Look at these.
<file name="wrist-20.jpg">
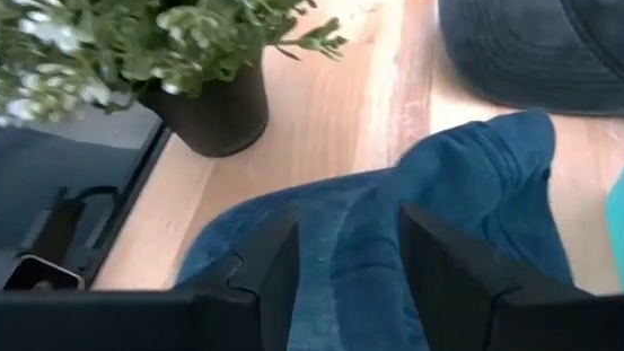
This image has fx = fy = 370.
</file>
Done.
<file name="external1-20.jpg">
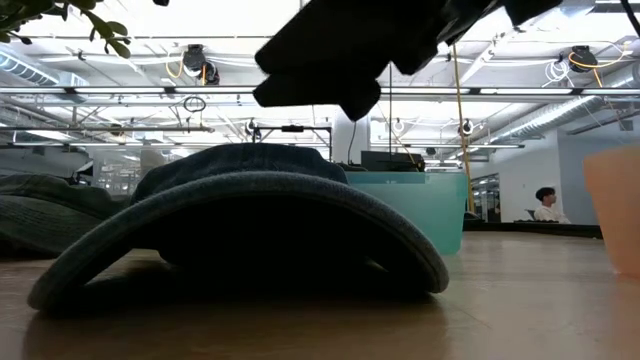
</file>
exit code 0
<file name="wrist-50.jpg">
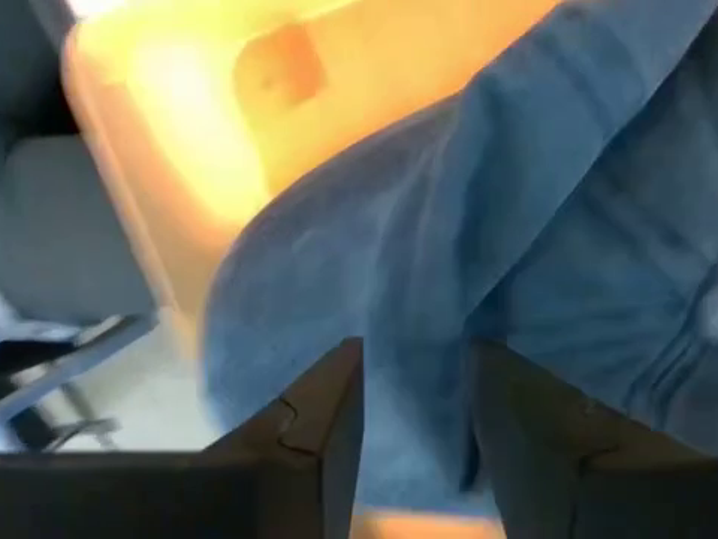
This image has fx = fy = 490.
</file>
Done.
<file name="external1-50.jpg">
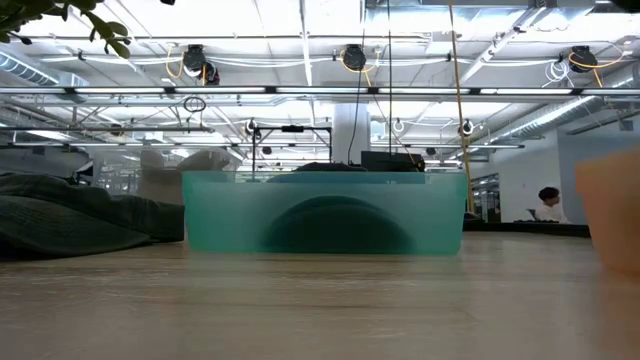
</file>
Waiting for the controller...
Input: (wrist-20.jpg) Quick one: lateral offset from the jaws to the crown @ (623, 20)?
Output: 171 millimetres to the right.
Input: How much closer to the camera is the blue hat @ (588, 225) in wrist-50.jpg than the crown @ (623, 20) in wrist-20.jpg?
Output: 87 millimetres.
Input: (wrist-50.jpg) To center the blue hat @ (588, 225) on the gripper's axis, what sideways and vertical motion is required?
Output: 47 millimetres to the right and 24 millimetres up.
